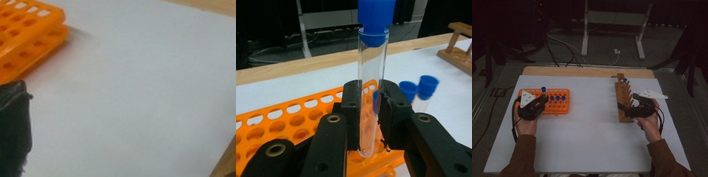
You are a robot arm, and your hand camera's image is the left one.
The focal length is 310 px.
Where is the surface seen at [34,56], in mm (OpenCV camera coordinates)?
(-92, -36, 351)

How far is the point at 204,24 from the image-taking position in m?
0.362

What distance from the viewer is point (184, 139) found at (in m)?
0.254

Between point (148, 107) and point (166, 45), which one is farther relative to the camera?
point (166, 45)

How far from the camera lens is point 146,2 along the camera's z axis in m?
0.426

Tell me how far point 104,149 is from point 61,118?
0.199 feet

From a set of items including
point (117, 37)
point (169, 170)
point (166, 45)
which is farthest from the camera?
point (117, 37)

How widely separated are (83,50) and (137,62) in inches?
2.91

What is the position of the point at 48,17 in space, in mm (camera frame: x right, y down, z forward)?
(-77, -80, 348)

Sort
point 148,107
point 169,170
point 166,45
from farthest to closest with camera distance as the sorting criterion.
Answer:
point 166,45 → point 148,107 → point 169,170

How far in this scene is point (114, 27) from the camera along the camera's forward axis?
395 mm

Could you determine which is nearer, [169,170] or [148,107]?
[169,170]

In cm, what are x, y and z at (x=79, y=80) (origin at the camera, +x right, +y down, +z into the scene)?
(-4.1, -0.9, 33.4)

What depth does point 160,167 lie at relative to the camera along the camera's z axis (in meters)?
0.241

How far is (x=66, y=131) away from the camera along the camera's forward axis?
0.944ft

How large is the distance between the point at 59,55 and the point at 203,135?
203 millimetres

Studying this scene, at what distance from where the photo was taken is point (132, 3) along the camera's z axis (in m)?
0.432

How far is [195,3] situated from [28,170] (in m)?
0.321

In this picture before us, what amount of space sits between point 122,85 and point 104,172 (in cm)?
9.9

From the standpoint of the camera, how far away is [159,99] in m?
0.292

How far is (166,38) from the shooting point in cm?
35.7

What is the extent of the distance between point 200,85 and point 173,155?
0.083 meters

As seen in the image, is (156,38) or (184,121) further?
(156,38)
